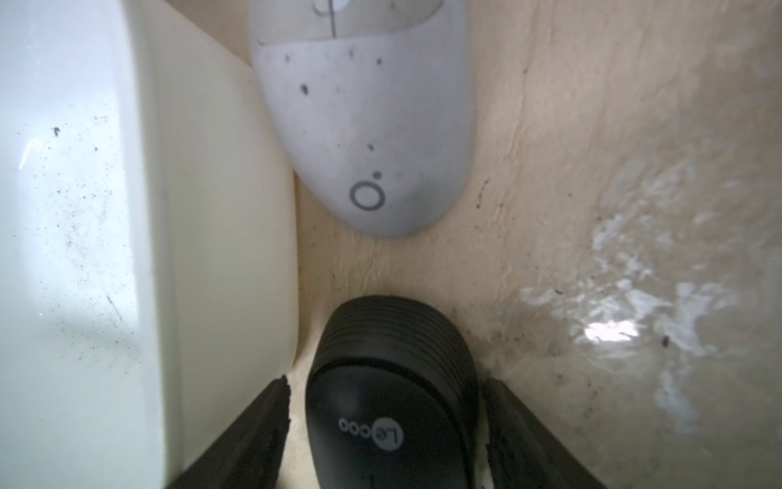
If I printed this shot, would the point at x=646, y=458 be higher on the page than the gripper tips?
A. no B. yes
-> A.
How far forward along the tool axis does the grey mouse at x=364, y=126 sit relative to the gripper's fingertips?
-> 0.015 metres
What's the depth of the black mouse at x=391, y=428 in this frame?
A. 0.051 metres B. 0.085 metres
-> B.
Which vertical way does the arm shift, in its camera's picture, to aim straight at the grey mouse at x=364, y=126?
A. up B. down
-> A.
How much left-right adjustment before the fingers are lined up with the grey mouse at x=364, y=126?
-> left by 0.006 metres
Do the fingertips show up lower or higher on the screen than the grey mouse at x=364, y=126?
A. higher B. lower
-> B.
